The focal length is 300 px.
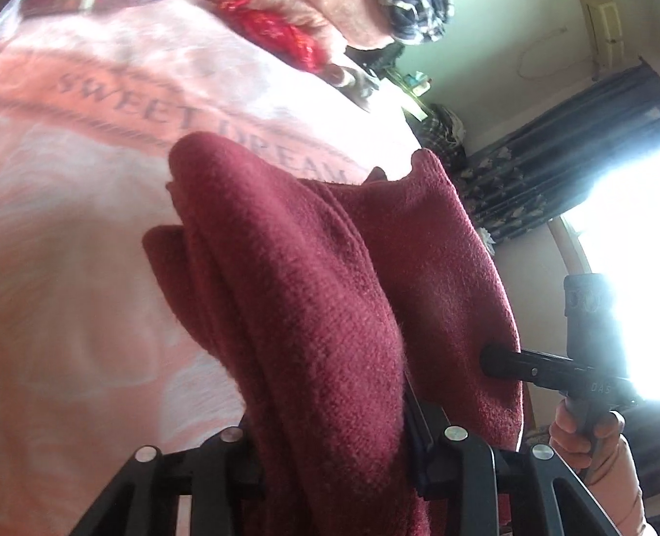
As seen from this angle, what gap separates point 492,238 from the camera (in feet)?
6.94

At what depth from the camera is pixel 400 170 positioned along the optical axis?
63.0 centimetres

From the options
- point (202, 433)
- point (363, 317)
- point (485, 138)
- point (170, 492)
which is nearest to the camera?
point (170, 492)

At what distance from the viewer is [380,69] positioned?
1.31 metres

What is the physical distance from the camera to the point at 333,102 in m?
0.56

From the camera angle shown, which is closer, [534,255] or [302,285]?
[302,285]

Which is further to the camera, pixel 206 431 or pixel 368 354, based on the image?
pixel 206 431

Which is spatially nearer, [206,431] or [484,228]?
[206,431]

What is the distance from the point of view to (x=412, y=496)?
66mm

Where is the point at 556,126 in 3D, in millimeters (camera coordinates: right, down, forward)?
(1862, -1267, 1772)

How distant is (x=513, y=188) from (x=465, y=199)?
1.459 feet

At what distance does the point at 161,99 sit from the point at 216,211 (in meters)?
0.29

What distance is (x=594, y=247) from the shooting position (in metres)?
1.61

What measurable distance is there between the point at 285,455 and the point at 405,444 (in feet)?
0.12

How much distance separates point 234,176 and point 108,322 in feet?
0.45

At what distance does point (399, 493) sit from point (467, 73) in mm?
2488

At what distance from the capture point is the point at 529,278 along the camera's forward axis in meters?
1.92

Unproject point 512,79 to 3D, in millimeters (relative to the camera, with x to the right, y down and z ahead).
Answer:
(1445, -1604, 1753)

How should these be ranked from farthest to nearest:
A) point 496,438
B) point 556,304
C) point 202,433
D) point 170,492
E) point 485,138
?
point 485,138, point 556,304, point 202,433, point 496,438, point 170,492

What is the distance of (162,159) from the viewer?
0.23 meters

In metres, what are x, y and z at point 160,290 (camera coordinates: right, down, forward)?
(-0.117, 0.012, 0.183)

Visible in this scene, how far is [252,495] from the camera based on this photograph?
63mm

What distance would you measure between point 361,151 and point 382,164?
0.07 m
